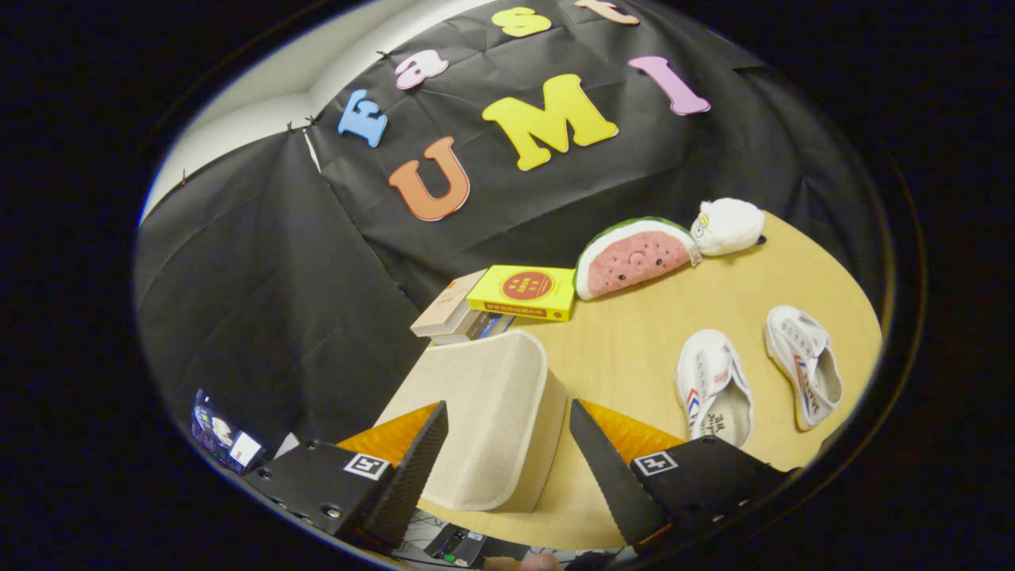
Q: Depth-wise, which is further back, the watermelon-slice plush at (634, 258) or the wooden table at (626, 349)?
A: the watermelon-slice plush
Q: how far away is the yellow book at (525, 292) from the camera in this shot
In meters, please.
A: 0.636 m
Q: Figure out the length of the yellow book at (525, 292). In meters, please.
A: 0.269 m
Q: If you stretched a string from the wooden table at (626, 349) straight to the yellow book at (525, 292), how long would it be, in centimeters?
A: 30.4 cm
